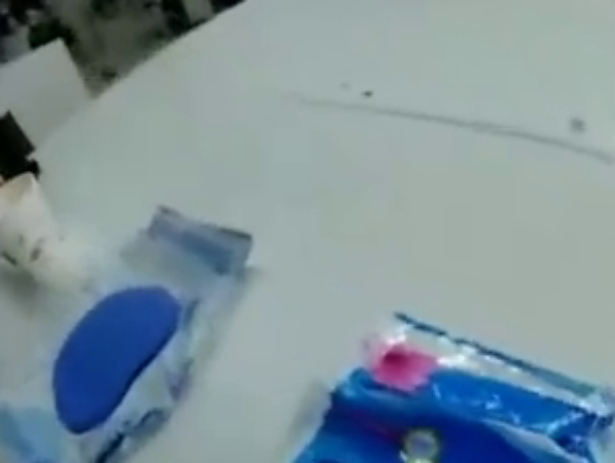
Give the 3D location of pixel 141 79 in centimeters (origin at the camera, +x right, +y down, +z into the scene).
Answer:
(-28.4, -26.5, 67.9)

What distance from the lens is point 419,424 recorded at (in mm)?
172

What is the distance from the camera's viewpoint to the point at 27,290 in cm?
34.7

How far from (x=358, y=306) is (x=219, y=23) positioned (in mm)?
765

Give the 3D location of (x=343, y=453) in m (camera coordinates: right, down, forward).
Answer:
(0.016, 0.101, 0.180)

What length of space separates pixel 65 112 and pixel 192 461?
80.72 inches

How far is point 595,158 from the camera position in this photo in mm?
287

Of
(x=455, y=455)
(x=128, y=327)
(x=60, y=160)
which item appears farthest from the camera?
(x=60, y=160)

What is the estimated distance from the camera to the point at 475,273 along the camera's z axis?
24.2 centimetres

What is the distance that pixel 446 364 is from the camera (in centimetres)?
19.7

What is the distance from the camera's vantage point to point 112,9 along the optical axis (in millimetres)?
4040

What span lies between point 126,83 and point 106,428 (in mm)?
638

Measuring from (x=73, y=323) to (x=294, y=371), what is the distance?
180 mm

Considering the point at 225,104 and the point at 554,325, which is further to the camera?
the point at 225,104

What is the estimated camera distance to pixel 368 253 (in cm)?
27.4

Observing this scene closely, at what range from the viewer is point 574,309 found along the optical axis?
0.207 metres

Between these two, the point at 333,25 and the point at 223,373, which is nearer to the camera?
the point at 223,373

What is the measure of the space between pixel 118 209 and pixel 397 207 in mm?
262

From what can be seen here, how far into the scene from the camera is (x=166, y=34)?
382.5cm

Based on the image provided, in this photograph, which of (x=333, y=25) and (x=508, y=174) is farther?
(x=333, y=25)

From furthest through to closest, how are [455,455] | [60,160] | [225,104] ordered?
[60,160] > [225,104] > [455,455]

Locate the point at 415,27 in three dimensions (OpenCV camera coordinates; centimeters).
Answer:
(14.4, -28.5, 54.6)

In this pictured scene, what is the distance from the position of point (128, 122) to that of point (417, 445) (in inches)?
21.10
